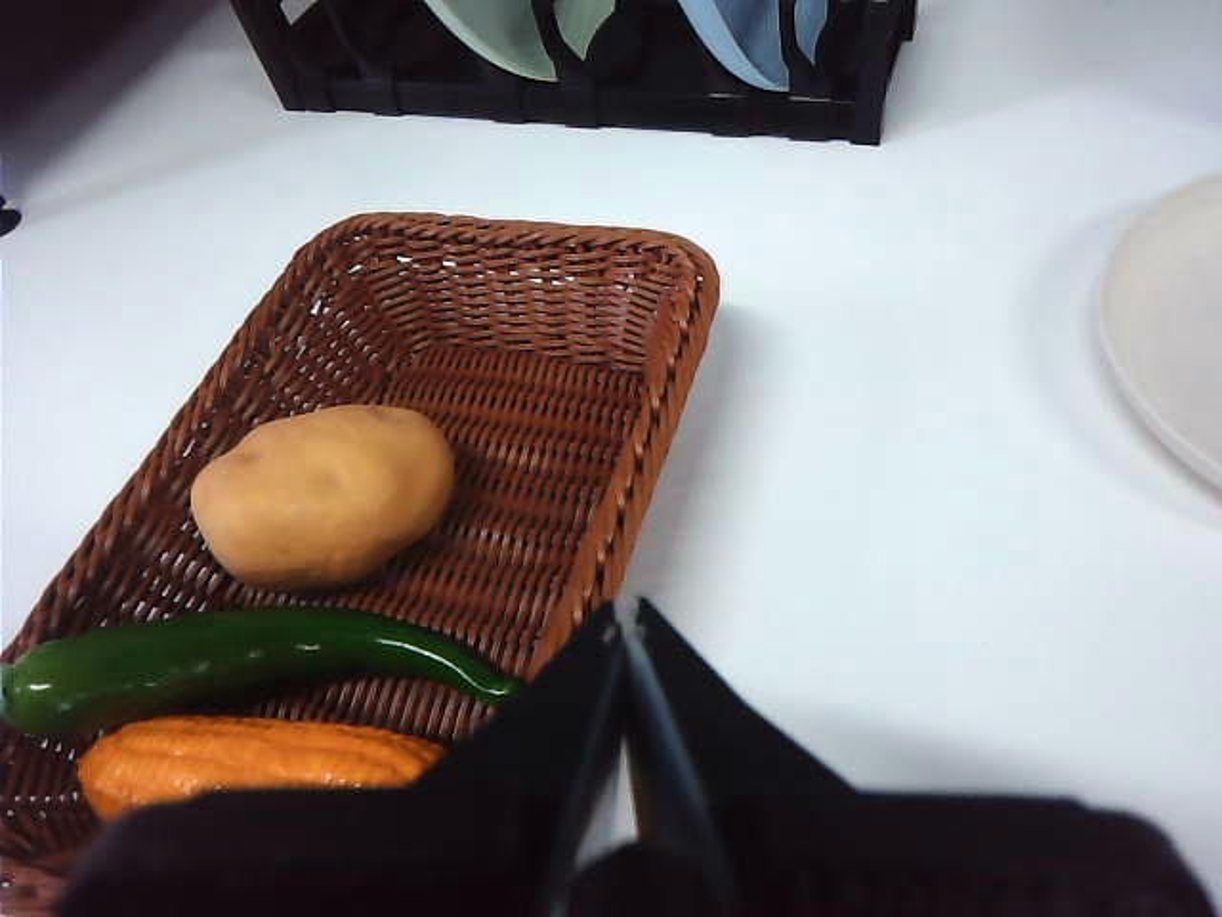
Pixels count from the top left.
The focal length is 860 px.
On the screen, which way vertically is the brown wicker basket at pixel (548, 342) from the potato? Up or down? up
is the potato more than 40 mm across yep
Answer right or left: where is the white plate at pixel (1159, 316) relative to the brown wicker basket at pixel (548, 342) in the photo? right
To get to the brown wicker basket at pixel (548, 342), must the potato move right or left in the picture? right
